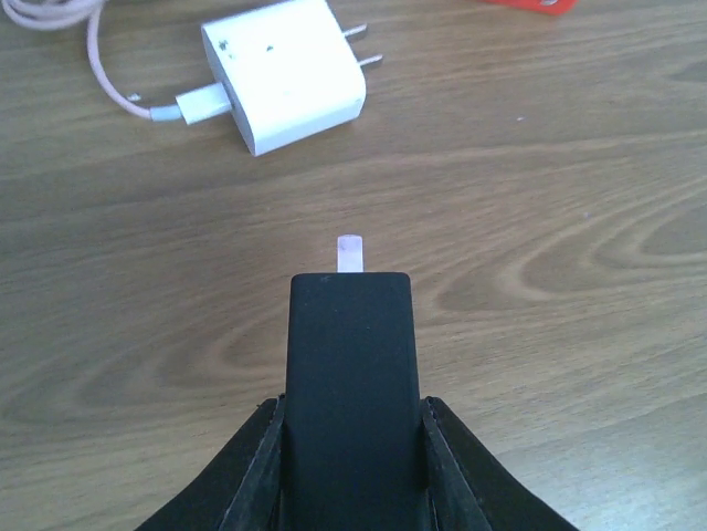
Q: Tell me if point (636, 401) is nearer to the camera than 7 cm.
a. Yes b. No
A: b
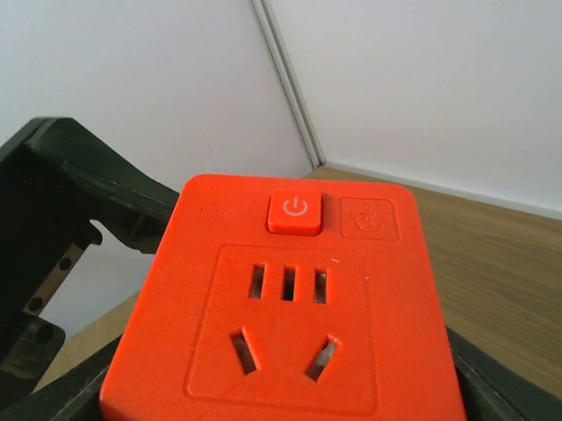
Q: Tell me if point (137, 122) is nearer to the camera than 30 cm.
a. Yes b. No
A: b
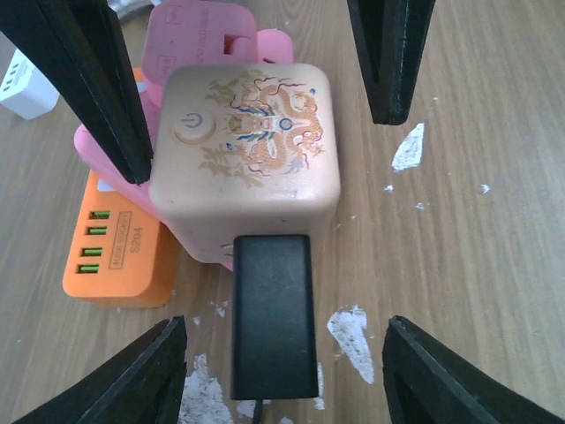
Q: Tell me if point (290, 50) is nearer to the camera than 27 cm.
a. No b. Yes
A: b
